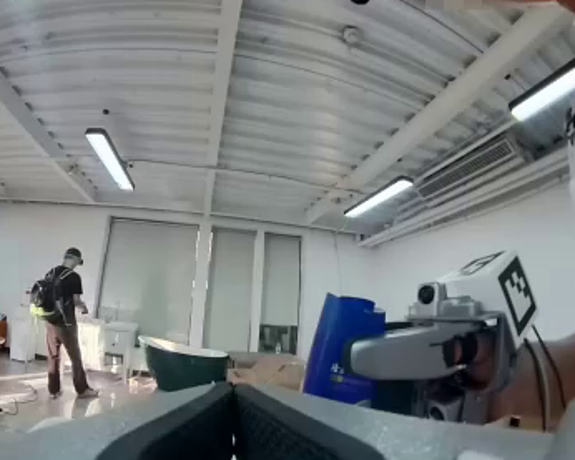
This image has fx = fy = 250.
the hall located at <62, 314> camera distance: 71.0 in
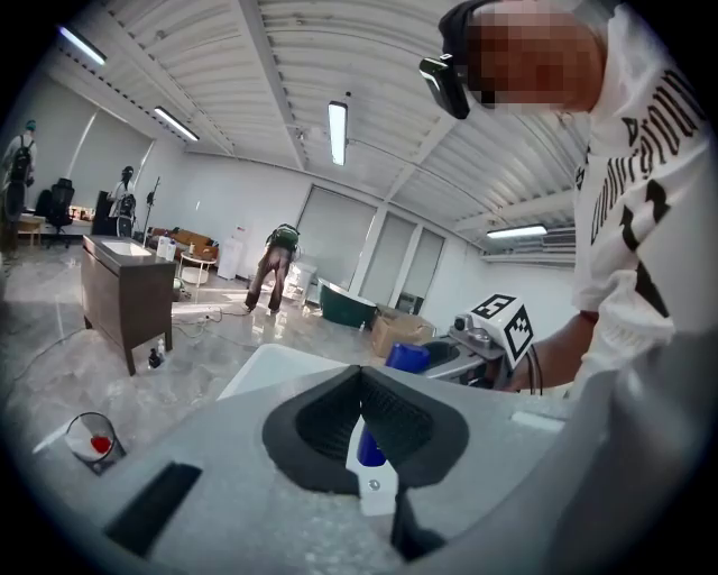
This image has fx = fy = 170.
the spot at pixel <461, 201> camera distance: 106.8 in
